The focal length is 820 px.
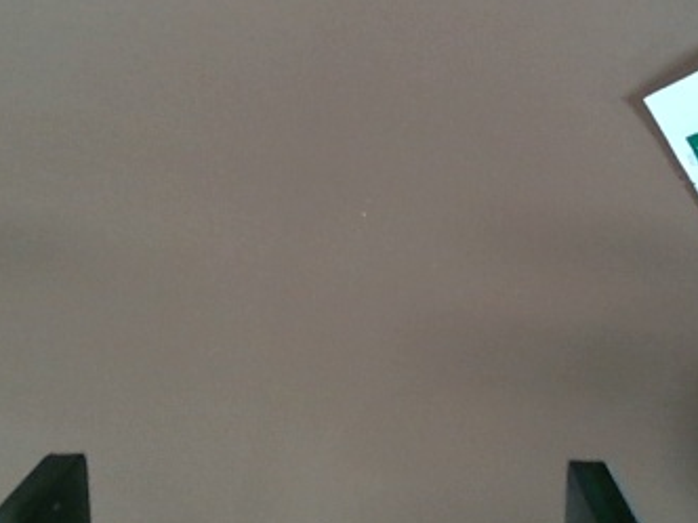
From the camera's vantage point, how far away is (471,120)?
1.810ft

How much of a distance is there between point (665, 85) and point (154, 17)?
1.147ft

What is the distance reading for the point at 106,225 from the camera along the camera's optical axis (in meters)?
0.59

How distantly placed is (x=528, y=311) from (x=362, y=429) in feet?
0.51

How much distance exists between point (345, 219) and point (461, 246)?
0.09 metres

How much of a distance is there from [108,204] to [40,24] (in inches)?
5.15

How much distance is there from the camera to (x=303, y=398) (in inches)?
24.51

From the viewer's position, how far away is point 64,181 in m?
0.58

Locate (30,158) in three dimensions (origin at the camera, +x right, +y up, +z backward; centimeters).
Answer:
(-22.2, 7.2, -57.3)

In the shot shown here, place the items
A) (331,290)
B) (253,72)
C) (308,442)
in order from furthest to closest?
(308,442) > (331,290) > (253,72)

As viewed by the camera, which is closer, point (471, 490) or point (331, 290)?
point (331, 290)

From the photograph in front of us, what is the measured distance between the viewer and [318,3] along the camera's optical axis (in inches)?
20.91

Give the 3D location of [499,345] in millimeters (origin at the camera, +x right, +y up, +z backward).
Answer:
(111, -61, -603)

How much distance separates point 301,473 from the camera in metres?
0.64

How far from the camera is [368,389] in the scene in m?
0.62

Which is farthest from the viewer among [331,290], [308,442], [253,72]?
[308,442]

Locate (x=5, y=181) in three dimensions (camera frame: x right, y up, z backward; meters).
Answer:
(-0.241, 0.057, -0.580)

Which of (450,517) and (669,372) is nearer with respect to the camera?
(669,372)

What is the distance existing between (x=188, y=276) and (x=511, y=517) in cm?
31.2

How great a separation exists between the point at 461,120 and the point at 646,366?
0.762ft

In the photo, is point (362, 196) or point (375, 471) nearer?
point (362, 196)

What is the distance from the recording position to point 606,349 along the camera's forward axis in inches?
23.66

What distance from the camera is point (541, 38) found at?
1.745 ft
